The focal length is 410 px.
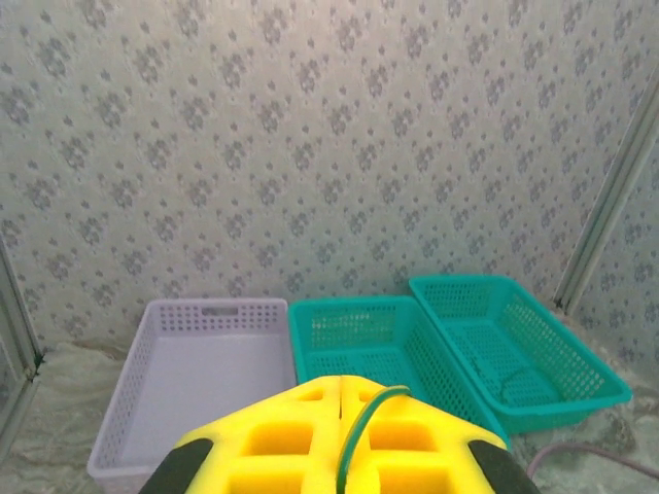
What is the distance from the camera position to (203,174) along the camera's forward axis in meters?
0.664

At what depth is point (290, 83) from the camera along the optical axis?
63.2 centimetres

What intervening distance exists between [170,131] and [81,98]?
0.122 m

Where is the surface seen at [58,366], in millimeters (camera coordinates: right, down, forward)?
(-479, 206, 692)

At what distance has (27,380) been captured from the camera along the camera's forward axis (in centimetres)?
68.5

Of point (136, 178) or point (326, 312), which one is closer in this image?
point (136, 178)

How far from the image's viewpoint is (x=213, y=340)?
78.1 centimetres

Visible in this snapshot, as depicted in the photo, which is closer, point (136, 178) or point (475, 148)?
point (136, 178)

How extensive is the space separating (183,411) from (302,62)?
0.578 meters

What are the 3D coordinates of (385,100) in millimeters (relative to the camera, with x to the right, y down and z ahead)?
(87, -251, 686)

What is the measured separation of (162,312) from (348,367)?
0.362 meters

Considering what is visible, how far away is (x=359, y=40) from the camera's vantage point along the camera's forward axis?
63.0cm

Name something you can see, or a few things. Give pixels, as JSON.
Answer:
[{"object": "green cable", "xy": [356, 431]}]

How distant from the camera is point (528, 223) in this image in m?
0.913

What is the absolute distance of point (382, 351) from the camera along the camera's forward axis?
0.801 metres

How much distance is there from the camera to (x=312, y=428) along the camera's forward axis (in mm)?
69

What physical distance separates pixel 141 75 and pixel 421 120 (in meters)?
0.458
